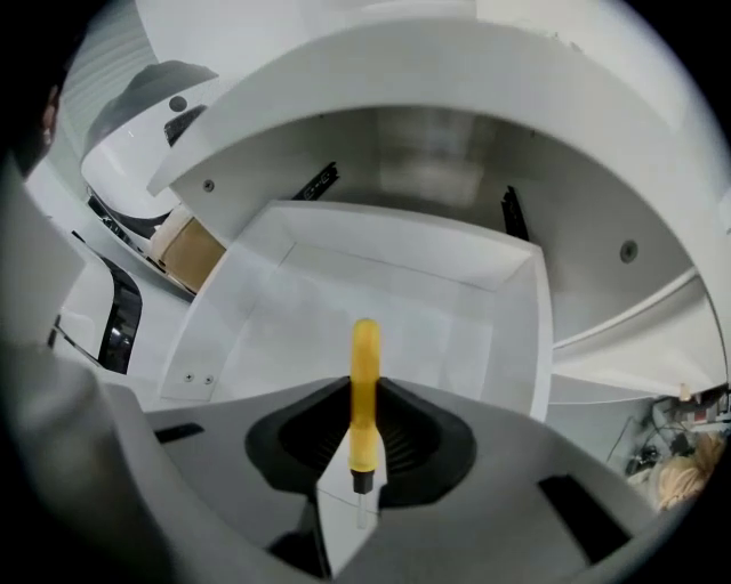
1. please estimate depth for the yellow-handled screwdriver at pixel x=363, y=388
0.099 m
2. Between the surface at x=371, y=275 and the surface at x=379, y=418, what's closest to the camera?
the surface at x=379, y=418
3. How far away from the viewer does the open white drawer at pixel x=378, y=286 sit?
0.219 m
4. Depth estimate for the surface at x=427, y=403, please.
0.070 m
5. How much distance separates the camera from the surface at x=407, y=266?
0.221 m
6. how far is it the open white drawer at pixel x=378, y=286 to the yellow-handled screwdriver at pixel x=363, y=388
0.139 m
